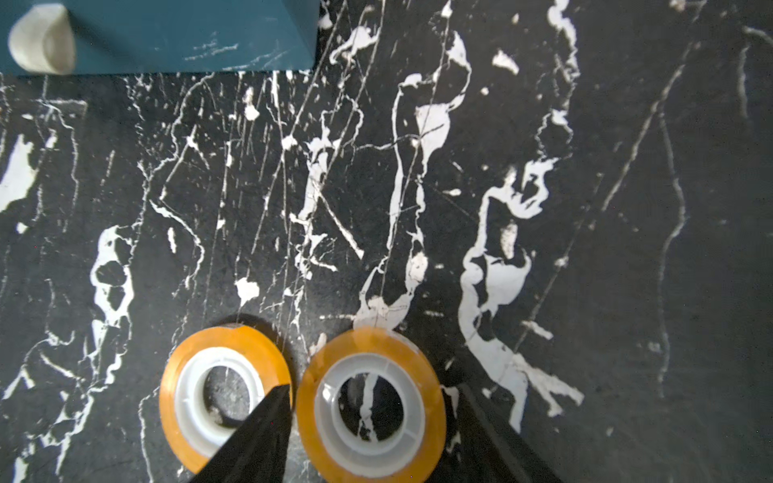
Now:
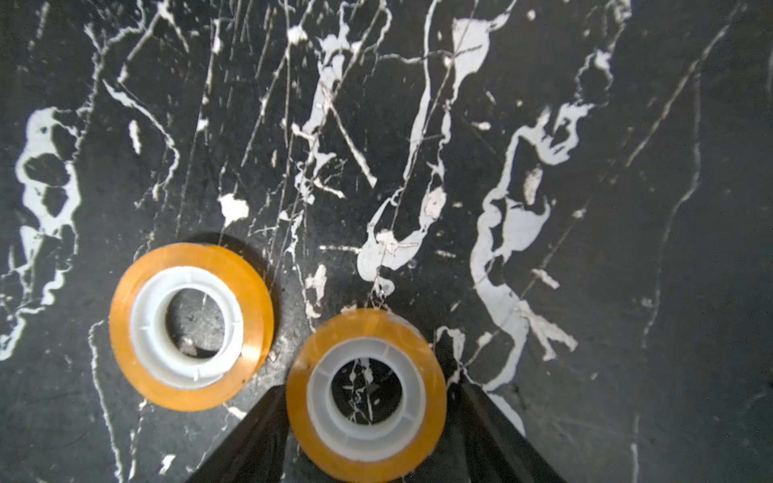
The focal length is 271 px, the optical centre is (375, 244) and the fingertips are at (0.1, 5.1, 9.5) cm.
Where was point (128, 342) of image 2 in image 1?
[173, 414]
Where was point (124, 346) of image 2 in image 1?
[170, 418]
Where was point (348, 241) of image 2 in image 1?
[344, 310]
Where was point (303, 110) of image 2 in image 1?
[298, 201]
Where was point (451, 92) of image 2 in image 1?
[421, 167]
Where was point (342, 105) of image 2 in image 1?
[329, 192]
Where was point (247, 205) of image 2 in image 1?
[258, 286]
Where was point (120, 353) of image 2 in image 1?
[166, 425]
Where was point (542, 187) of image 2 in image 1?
[519, 241]
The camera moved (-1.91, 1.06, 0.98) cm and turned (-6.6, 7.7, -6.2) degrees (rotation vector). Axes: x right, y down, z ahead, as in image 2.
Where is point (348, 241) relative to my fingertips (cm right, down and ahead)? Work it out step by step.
Match in image 1: (344, 310)
Lens distortion: small
Corrected for the turn = (344, 310) rotated by (6.6, -7.7, 6.2) degrees = (302, 273)
Parallax in x = 302 - 348 = -46 px
Pixels from centre = 302 - 375 = -73 px
Depth = (focal length * move right - pixels from centre * move ahead) / parallax = (271 * (-1.91) - (-73) * 0.98) / (-46) = (-517.61 - (-71.54)) / (-46) = -446.07 / (-46) = 9.7 cm
Right of the camera = (x - centre x) * depth / focal length = (348 - 375) * 9.7 / 271 = -1.0 cm
Down from the camera = (y - centre y) * depth / focal length = (241 - 244) * 9.7 / 271 = -0.1 cm
From the fingertips = (right, down, depth) - fingertips = (-1.0, -0.1, 9.7) - (0.1, 5.1, 9.5) = (-1.1, -5.2, 0.2) cm
Is that point where the fingertips would close? no
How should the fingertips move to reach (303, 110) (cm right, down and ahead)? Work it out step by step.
Match in image 1: (298, 201)
Lens distortion: small, but non-square pixels can throw off triangulation
Estimated depth ≈ 9.7 cm
Right of the camera ≈ -2.5 cm
Down from the camera ≈ -4.5 cm
From the fingertips = (right, down, depth) - fingertips = (-2.5, -4.5, 9.7) - (0.1, 5.1, 9.5) = (-2.6, -9.6, 0.2) cm
Is that point where the fingertips would close? no
